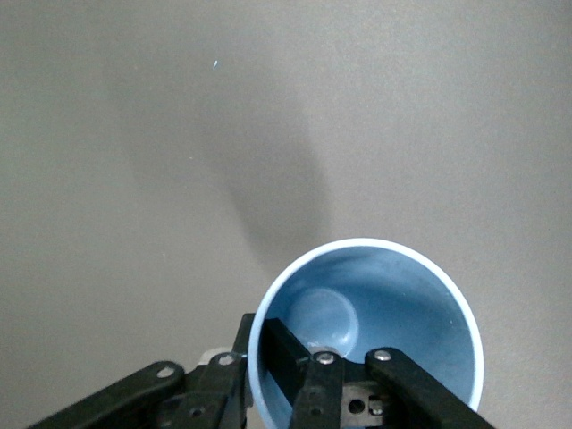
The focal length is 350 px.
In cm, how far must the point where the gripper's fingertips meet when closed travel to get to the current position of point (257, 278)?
14.0

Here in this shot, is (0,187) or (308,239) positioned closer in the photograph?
(308,239)

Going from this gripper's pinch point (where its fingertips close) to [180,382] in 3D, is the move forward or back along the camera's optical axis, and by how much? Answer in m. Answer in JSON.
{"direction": "back", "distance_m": 0.055}

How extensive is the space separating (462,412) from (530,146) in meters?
0.25

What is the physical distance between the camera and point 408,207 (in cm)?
28.0

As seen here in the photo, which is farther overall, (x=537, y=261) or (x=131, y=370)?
(x=131, y=370)

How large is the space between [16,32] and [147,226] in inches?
9.19

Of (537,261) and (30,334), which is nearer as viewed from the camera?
(537,261)

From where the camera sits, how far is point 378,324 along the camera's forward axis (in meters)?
0.20

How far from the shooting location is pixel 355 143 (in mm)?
285

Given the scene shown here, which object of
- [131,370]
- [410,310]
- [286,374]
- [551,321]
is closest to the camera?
[286,374]

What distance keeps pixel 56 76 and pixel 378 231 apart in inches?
13.21

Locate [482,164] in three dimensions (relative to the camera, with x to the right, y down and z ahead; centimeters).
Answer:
(15.1, -4.2, 26.9)

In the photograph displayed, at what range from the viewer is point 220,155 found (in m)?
0.31

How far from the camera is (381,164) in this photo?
0.28m

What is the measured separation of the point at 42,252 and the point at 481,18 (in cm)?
44.2

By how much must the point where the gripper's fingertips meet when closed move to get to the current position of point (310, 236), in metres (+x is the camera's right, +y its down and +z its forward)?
(0.029, -0.047, 0.130)

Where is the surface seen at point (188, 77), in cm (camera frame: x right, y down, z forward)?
(-9.0, -12.6, 30.9)

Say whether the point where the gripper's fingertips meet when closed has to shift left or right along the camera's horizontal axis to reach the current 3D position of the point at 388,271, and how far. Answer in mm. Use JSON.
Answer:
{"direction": "right", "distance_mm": 60}

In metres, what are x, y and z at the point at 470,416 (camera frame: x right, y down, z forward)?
(0.046, 0.050, 0.087)

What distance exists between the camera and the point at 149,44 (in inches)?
12.36

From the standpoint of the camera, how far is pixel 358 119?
0.28 meters

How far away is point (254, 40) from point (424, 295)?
25.0 cm

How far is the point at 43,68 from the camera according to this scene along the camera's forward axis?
0.33 m

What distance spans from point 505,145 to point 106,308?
37.6 centimetres

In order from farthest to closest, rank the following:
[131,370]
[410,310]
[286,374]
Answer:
1. [131,370]
2. [410,310]
3. [286,374]

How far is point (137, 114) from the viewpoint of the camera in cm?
31.8
